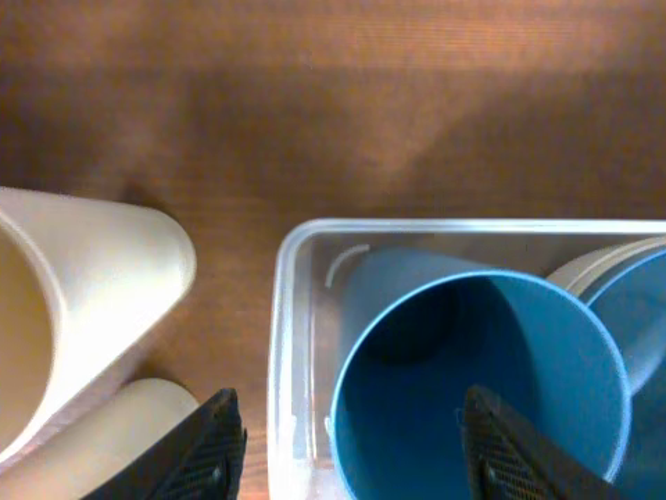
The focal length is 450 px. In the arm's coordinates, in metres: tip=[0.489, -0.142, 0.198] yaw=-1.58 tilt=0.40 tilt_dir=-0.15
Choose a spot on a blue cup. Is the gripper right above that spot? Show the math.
Blue cup: at (419, 328)
Going straight down, the gripper lands at: (338, 283)
Offset right in the image ≈ 0.051 m
Offset up in the image ≈ -0.026 m
Image right, in the arm's axes = (cos(yaw), sin(yaw)) = (cos(-1.58), sin(-1.58)) = (-0.009, -1.000)
Image up, in the arm's axes = (-sin(yaw), cos(yaw)) = (1.000, -0.009)
Move = offset right · image right + offset up · image up = 0.051 · (-0.009, -1.000) + (-0.026) · (1.000, -0.009) = (-0.026, -0.051) m
New position = tip + move = (0.489, -0.142) + (-0.026, -0.051) = (0.463, -0.193) m
Distance to move = √((-0.026)² + (-0.051)²) = 0.057 m
Lined up (within 0.02 m)? 0.057 ≥ 0.02, so no
